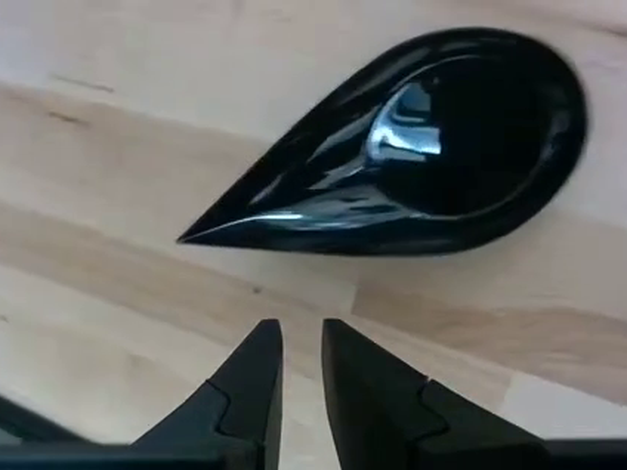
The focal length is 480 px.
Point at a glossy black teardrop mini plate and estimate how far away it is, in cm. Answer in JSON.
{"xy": [431, 155], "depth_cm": 11.1}
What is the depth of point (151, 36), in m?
0.14
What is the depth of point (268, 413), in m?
0.07
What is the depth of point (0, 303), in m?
0.21
